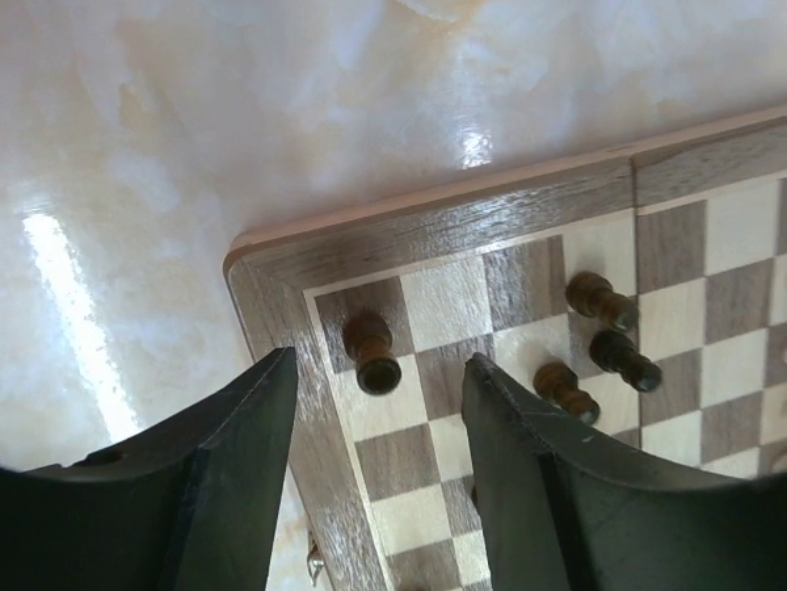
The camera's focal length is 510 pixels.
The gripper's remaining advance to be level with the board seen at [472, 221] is 51 mm.
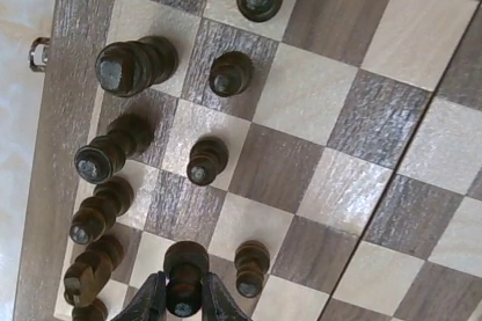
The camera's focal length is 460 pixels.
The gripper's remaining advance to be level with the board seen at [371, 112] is 58 mm.
